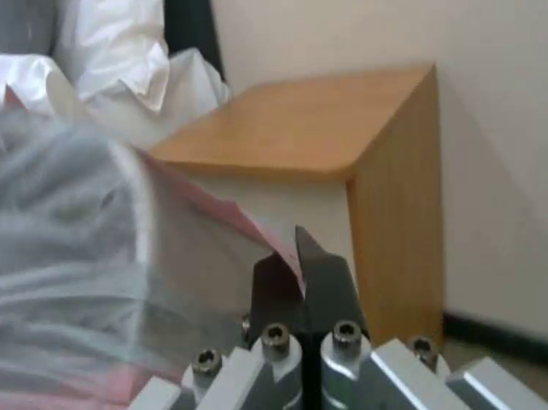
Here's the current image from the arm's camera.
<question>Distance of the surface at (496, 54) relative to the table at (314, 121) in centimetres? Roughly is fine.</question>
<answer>30 cm</answer>
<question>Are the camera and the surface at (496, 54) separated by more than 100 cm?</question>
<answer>no</answer>
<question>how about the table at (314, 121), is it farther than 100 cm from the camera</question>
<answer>no</answer>
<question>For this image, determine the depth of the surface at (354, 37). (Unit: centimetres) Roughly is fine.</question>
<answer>66 cm</answer>
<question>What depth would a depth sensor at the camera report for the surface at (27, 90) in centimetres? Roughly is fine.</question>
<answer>41 cm</answer>
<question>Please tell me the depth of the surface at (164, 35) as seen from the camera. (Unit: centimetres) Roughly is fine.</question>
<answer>76 cm</answer>
